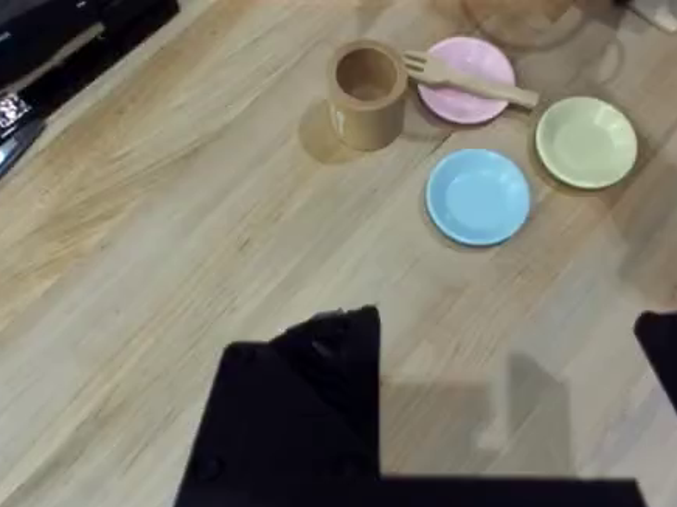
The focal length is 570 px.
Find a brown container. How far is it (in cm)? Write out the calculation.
Position in the image: (367, 76)
Opposite edges: (367, 41), (367, 149)
Size in pixels = 149 − 41 = 108 px
Actual size ≈ 7.7 cm
Distance = focal length × actual size ÷ size in pixels = 570 × 7.7 ÷ 108 = 40.6 cm
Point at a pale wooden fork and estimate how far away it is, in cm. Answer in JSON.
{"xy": [429, 70], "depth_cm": 44.9}
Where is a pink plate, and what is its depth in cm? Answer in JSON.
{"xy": [474, 56], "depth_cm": 46.3}
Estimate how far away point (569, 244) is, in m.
0.431
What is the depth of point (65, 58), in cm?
43.6
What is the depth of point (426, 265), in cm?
42.3
